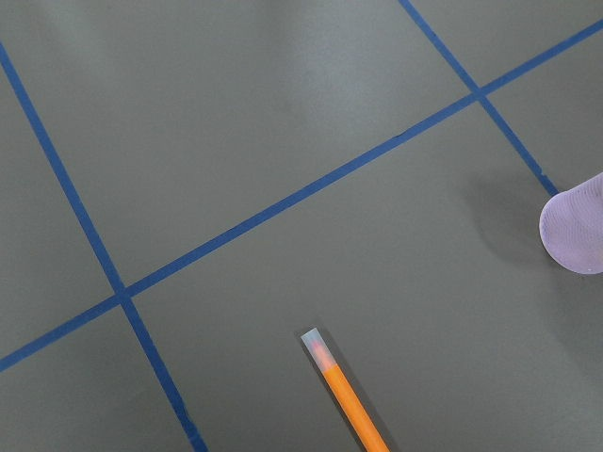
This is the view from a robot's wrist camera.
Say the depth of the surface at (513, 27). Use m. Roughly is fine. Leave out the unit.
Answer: 0.47
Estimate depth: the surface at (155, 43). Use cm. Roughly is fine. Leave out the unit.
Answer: 45
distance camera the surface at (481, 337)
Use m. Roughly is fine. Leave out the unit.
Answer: 0.39
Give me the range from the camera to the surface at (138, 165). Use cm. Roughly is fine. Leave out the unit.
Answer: 42
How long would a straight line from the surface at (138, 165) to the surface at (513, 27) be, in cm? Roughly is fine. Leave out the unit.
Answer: 42
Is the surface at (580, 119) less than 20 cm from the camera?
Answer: nope
